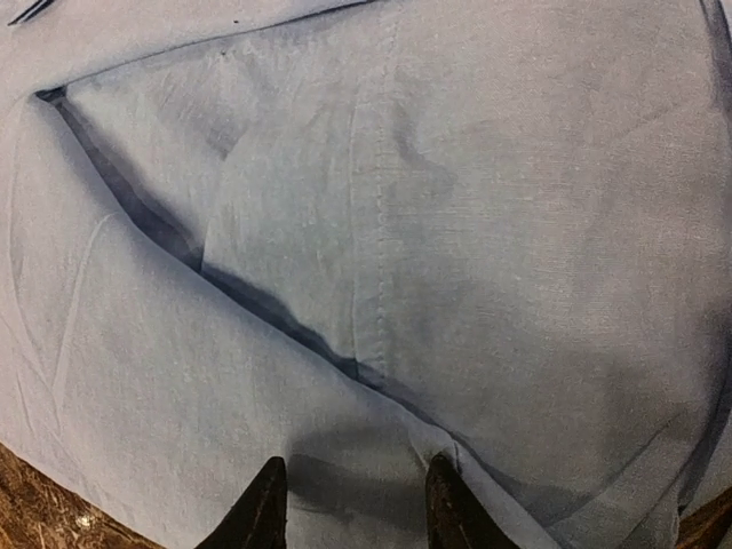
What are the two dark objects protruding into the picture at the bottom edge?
The gripper's fingertips
What depth would a depth sensor at the camera report for the spot at (77,214)? Tell me briefly.
The scene depth at the spot at (77,214) is 11.0 cm.
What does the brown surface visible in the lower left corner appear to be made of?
It appears to be made of wood or a wood-like material.
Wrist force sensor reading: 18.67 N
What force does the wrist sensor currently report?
The wrist force sensor reports 18.67 N.
Depth to the cloth at (378,229), please. Answer in a sentence.
In camera coordinates, the cloth at (378,229) has a depth of 8.4 cm.
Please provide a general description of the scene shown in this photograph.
A pale greyish-blue piece of fabric with folds and a stitched seam fills most of the view. It lies on a brown surface that is visible at the lower corners. Two dark gripper fingertips extend into the picture from the bottom edge.
how far away is the spot at (291,383) from the camera in this shot
Answer in a sentence.
Looking through the camera, the spot at (291,383) is about 8.9 cm away.
Any idea how far the cloth at (378,229) is from the spot at (160,101)? Answer in a sentence.
The straight-line distance between the cloth at (378,229) and the spot at (160,101) is 9.5 cm.
